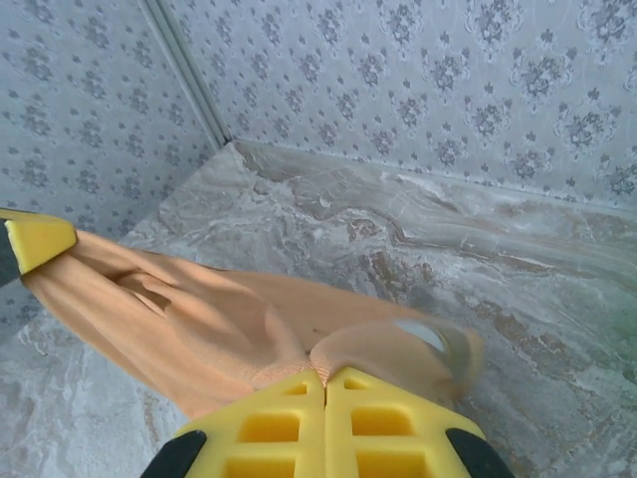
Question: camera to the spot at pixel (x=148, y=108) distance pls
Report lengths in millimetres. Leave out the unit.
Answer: 778

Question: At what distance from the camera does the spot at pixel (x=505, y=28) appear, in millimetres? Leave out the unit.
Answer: 441

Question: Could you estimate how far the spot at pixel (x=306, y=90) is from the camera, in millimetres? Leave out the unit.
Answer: 684

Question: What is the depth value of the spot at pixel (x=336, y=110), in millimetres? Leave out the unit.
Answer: 676

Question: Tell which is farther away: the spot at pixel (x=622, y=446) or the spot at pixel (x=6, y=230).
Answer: spot at pixel (x=622, y=446)

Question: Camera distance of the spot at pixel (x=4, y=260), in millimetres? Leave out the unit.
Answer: 240

